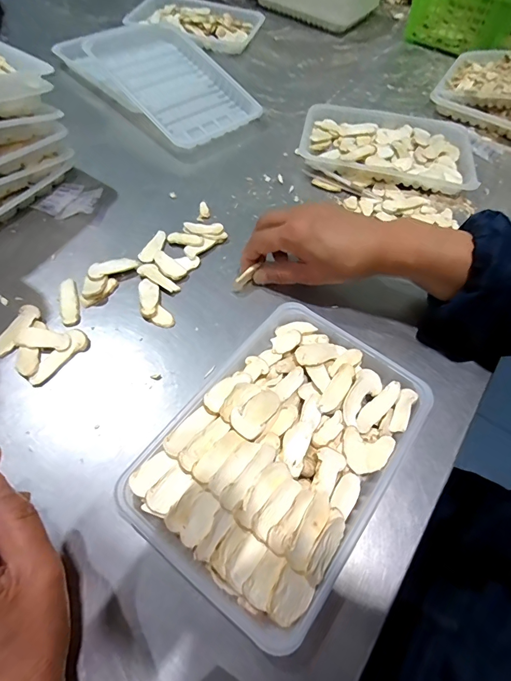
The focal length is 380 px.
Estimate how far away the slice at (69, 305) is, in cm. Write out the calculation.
Edges: (68, 278), (71, 326)
Actual size ≈ 4.8 cm
Apparent size = √((71 - 68)² + (326 - 278)²) = 48 px
Depth = focal length × actual size / apparent size = 380 × 4.8 / 48 = 38.0 cm
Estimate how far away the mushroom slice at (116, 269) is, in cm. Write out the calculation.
Edges: (87, 274), (138, 261)
Actual size ≈ 5.7 cm
Apparent size = √((138 - 87)² + (274 - 261)²) = 53 px
Depth = focal length × actual size / apparent size = 380 × 5.7 / 53 = 40.9 cm
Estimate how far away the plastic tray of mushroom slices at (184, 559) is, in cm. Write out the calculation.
Edges: (357, 337), (197, 591)
Actual size ≈ 24.3 cm
Apparent size = √((357 - 197)² + (591 - 337)²) = 300 px
Depth = focal length × actual size / apparent size = 380 × 24.3 / 300 = 30.8 cm
